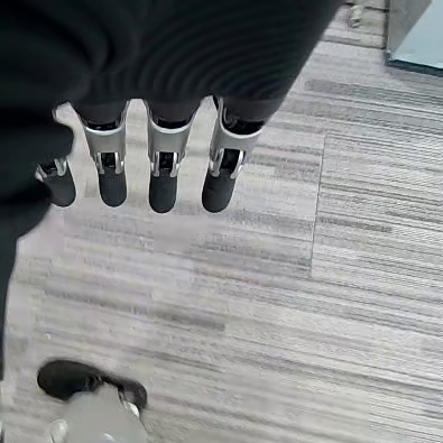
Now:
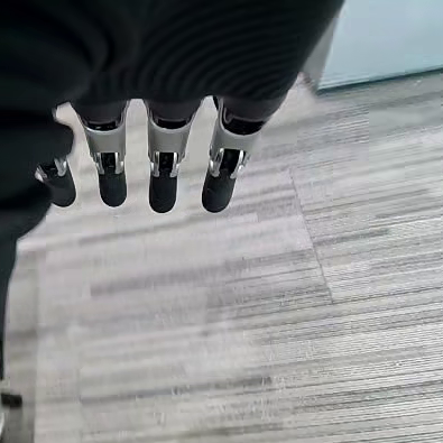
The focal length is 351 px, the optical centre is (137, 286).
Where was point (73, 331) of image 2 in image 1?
[56, 224]
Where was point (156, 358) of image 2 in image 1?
[128, 275]
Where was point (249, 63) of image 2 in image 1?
on the gripper
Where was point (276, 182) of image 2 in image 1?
[308, 143]
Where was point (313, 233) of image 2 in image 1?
[321, 207]
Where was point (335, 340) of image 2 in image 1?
[296, 312]
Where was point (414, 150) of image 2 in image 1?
out of view
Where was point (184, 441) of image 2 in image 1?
[127, 353]
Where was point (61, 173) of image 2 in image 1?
on the gripper
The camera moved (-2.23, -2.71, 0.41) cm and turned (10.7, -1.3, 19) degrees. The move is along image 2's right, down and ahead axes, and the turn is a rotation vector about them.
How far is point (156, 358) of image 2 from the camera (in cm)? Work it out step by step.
Same point in image 1: (128, 275)
Lens distortion: small
With the camera's turn undone = (128, 275) rotated by (-10.7, 1.3, -19) degrees = (144, 342)
Shift in y = 342 - 358 = -16 px
Pixels from centre = 342 - 286 = 56 px
Depth = (focal length * move down - pixels from centre * move ahead) / shift = (351 * (-2.71) - 56 * 0.41) / (-16) = (-951.21 - 22.96) / (-16) = -974.17 / (-16) = 60.9 cm
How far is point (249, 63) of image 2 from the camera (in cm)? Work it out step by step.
Same point in image 1: it moves with the camera, so can't triangulate
Depth: about 7.1 cm
